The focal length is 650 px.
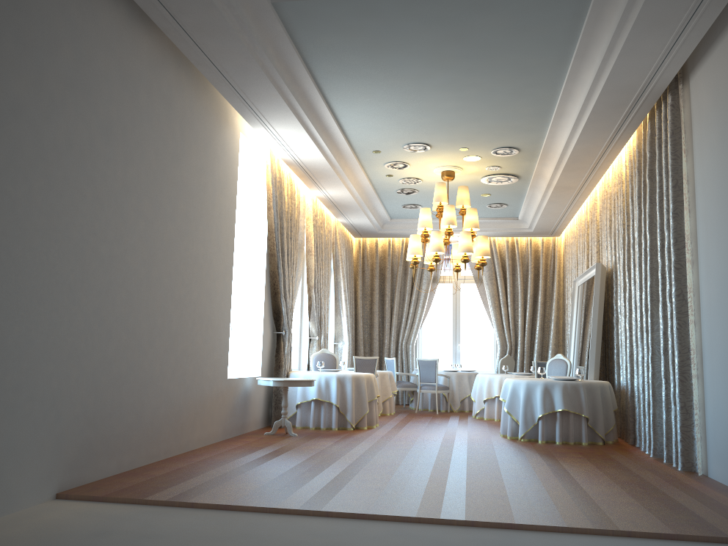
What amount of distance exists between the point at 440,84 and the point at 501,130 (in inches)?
72.1

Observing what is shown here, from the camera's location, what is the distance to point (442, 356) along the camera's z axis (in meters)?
22.4

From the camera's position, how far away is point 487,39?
6.64 m

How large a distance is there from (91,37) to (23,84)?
1.03 meters

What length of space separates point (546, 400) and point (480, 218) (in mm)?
6703

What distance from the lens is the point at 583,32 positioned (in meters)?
6.35

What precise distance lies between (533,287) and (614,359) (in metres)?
5.65

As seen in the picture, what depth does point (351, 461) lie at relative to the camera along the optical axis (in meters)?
6.75

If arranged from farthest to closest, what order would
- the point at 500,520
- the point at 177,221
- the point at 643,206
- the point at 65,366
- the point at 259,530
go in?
the point at 643,206 → the point at 177,221 → the point at 65,366 → the point at 500,520 → the point at 259,530

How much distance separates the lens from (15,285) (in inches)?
175

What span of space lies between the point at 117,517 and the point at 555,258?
12.9 metres

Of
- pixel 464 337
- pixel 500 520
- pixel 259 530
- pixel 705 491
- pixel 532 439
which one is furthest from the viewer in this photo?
pixel 464 337

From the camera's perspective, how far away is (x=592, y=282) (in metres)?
10.7

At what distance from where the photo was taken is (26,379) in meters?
4.56

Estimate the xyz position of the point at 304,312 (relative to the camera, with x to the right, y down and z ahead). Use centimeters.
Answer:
(-116, 78, 1263)

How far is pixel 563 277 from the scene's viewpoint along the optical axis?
50.7 feet

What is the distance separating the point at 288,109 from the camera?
794cm

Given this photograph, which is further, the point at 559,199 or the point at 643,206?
the point at 559,199

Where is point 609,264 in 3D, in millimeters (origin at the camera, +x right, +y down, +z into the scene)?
(3894, -134, 10346)

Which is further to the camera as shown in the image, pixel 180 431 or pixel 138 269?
pixel 180 431

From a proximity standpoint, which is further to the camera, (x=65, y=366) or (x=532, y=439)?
(x=532, y=439)

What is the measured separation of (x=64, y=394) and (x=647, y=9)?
5697 millimetres

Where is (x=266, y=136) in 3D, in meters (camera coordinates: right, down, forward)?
(-1.33, -1.88, 8.92)
